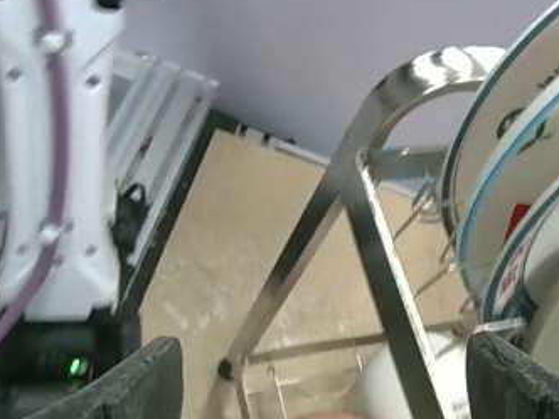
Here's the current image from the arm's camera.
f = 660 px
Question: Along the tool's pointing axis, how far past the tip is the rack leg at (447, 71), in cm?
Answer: 17 centimetres

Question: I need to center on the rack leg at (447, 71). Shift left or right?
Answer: right

